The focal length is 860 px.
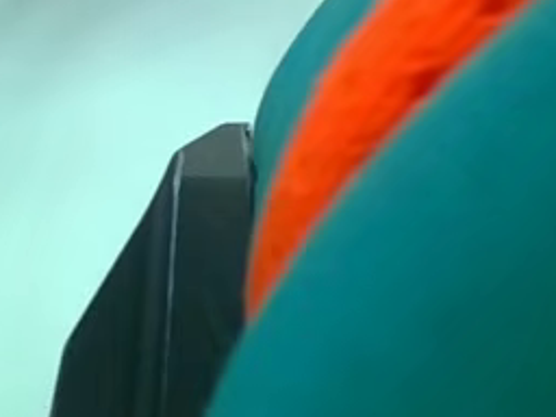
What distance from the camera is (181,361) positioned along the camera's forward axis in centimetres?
6.8

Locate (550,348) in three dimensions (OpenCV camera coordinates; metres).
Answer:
(0.017, 0.009, 0.058)

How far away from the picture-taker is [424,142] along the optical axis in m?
0.06

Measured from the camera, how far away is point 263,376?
0.210 ft

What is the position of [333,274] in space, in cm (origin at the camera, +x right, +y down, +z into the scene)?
(0.4, 0.5, 6.4)

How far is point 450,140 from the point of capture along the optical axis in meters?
0.06

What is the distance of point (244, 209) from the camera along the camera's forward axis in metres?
0.07

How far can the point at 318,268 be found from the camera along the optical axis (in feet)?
0.21

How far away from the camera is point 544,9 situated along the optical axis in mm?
61

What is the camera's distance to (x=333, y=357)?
6.2 cm

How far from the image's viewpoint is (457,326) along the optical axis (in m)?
0.06

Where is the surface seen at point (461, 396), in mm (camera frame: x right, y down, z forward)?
(12, 12, 59)
